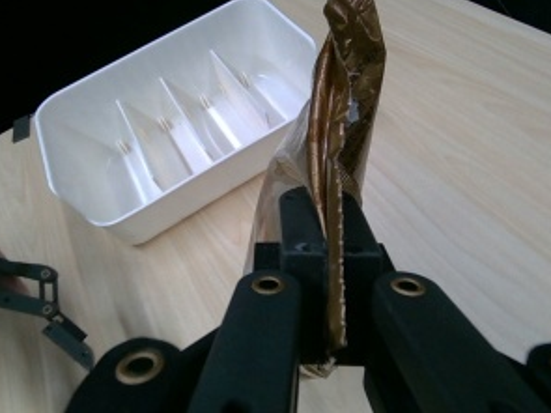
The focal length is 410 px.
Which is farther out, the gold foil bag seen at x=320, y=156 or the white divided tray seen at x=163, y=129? white divided tray
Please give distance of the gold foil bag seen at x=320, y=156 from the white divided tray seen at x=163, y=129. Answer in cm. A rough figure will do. 37
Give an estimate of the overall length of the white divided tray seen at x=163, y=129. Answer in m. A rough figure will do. 0.24
